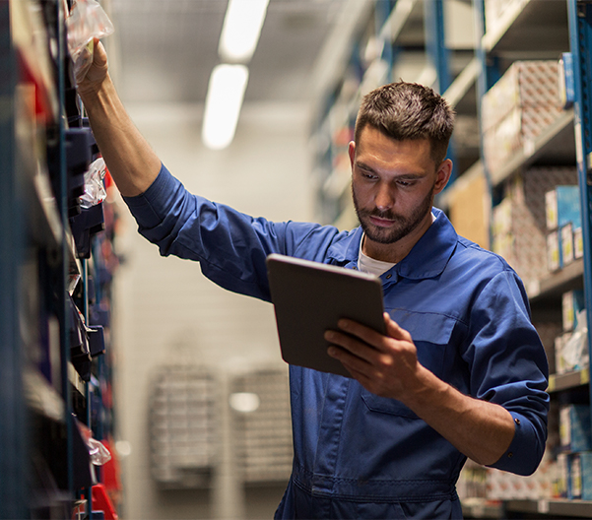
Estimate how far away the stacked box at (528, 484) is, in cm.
346.9
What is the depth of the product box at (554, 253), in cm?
319.1
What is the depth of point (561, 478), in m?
3.148
